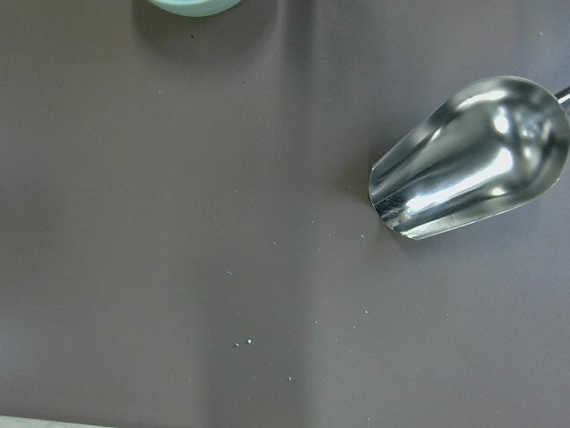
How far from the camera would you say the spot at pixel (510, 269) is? 335mm
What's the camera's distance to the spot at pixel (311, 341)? 348mm
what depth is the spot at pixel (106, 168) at 375mm
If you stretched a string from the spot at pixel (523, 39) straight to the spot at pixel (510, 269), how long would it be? 193mm
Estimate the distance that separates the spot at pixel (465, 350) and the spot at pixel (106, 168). 347mm
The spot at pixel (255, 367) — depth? 351mm
